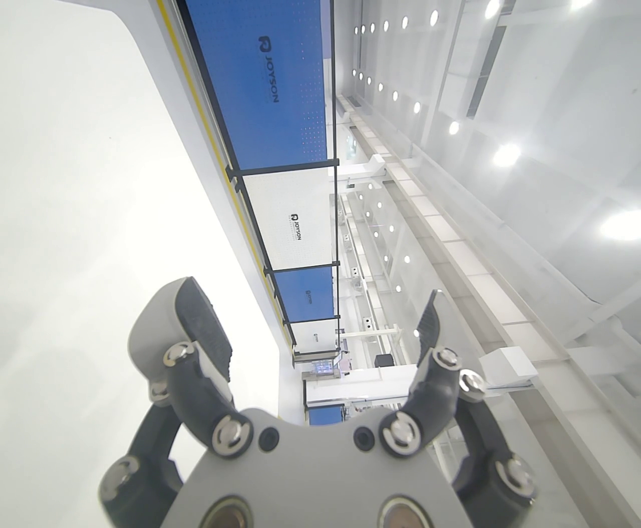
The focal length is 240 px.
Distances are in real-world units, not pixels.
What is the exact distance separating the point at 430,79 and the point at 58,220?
565.3cm

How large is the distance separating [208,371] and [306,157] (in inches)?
95.49

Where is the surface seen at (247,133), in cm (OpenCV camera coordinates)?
(-60.0, -129.5, 201.0)

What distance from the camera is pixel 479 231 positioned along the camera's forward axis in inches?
136.04

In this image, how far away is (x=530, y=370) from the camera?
2.58 meters

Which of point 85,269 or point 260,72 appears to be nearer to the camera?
point 85,269

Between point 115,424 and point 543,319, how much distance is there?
3913 mm

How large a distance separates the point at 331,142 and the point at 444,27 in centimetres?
355.6

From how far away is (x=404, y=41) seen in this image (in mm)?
4462

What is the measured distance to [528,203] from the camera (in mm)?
2703

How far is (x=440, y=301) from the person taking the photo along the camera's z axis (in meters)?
0.11

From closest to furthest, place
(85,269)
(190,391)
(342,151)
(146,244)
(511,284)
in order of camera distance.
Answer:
(190,391), (85,269), (146,244), (511,284), (342,151)

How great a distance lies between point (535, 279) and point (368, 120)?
614.8 centimetres

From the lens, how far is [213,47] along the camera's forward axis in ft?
5.17

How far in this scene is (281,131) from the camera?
2020 mm

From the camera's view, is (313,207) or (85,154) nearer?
(85,154)

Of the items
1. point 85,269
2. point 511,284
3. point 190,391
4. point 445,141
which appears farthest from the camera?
point 445,141

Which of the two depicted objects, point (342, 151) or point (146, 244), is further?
point (342, 151)

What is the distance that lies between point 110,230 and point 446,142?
5.00 metres

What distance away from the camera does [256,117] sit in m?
1.93

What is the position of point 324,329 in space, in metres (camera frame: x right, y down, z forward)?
(0.168, 0.862, 3.887)

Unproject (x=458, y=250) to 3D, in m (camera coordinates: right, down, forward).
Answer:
(2.357, -0.474, 3.723)

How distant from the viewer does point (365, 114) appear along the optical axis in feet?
22.14
